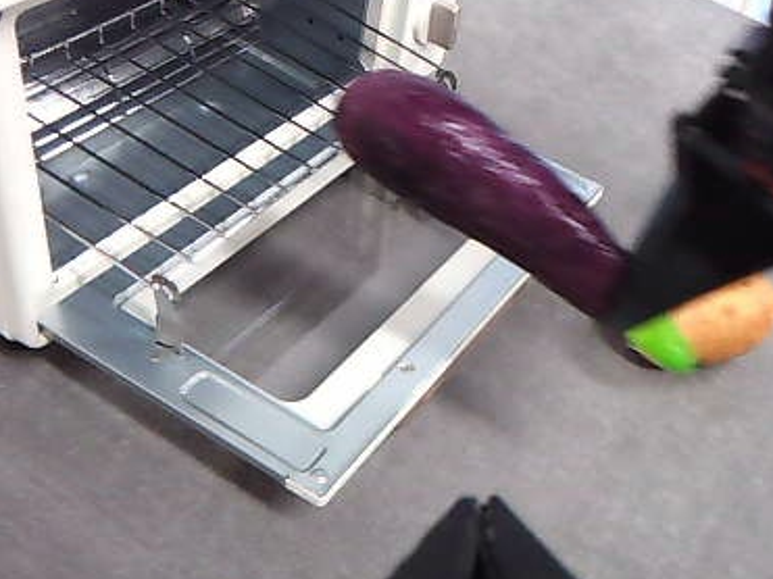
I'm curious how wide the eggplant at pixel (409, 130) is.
Best guess: 4.1 centimeters.
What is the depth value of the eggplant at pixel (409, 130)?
The eggplant at pixel (409, 130) sits about 37.2 centimeters away.
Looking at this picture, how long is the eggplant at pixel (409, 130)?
It's about 13.5 centimeters long.
